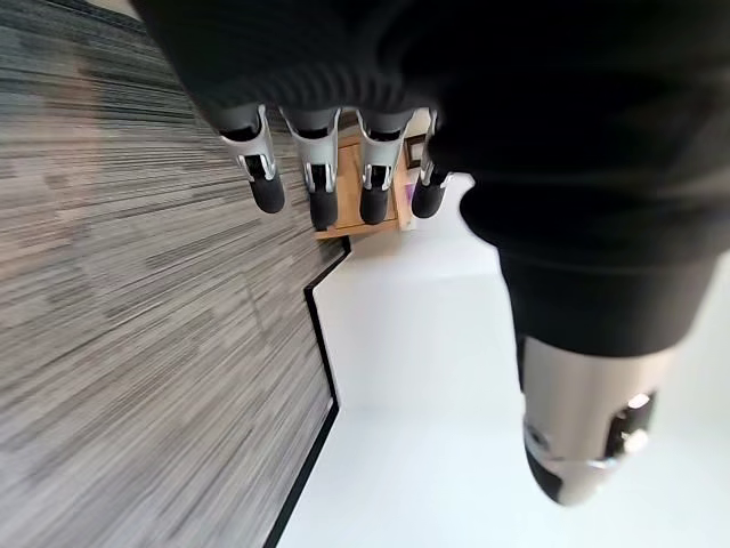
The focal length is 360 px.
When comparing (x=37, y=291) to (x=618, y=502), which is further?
(x=618, y=502)

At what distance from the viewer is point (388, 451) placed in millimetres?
1383

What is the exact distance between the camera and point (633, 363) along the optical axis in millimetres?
75

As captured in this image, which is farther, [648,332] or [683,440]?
[683,440]

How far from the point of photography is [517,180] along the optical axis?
0.203ft

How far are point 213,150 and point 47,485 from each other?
866mm

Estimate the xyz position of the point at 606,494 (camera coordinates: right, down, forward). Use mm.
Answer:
(692, 595, 1062)

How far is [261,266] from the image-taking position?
4.013 feet

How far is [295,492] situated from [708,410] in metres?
1.489

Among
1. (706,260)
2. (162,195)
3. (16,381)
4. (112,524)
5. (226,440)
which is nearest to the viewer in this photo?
(706,260)

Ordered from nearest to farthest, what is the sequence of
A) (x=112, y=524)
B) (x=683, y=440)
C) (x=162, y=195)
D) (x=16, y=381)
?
(x=16, y=381) → (x=112, y=524) → (x=162, y=195) → (x=683, y=440)

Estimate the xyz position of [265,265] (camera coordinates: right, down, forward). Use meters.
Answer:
(-0.377, -0.102, 1.247)

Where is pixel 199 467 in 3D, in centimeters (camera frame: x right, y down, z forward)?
(-43.8, 43.5, 90.2)

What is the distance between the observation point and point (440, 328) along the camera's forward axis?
1378mm

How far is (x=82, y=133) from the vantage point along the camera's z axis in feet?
2.246

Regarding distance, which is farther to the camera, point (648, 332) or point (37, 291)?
point (37, 291)

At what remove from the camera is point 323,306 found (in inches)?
59.61

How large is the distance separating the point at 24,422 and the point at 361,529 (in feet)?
3.045

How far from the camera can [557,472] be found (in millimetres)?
97

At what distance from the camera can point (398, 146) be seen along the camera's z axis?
0.461ft

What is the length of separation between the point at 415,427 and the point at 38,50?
1.503 metres

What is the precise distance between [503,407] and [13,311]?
56.19 inches

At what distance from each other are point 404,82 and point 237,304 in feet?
3.651
